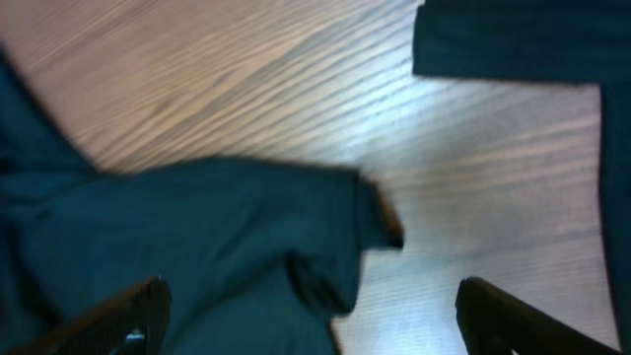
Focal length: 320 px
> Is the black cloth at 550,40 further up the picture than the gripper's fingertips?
Yes.
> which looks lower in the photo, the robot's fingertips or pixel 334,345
Pixel 334,345.
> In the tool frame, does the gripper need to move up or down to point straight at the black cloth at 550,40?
Up.
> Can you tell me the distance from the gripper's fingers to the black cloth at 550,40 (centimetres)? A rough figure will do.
21 centimetres.
